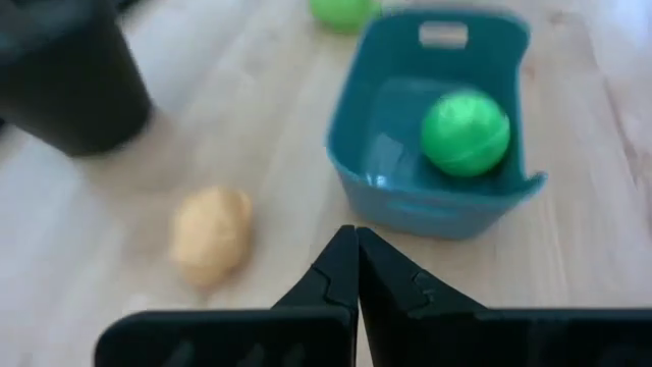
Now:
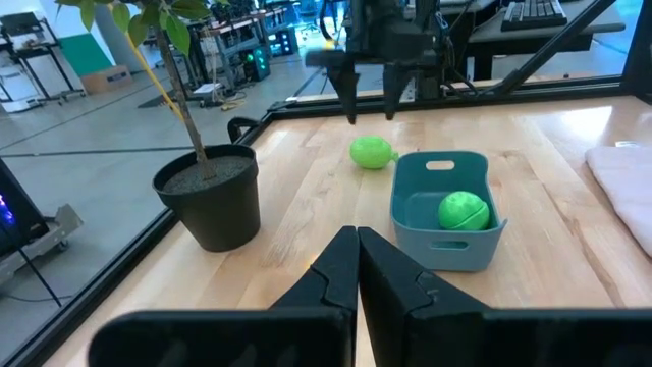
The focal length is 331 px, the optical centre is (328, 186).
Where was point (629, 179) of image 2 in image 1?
out of view
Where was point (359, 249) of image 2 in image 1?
on the gripper
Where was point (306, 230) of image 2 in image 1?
[216, 132]
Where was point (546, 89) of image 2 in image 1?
out of view
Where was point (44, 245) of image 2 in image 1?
out of view
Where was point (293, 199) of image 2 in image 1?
[211, 74]
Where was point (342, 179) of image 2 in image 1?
[289, 46]
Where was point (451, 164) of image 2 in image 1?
[463, 36]
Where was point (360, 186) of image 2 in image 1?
[314, 58]
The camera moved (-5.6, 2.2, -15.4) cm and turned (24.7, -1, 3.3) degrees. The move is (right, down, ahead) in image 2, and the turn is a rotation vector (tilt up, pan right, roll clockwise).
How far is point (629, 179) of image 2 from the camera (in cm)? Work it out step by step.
Match in image 1: out of view, so can't triangulate
Estimated depth ≈ 37.6 cm
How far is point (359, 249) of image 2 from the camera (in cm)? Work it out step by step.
Match in image 1: it moves with the camera, so can't triangulate
Estimated depth ≈ 8.8 cm
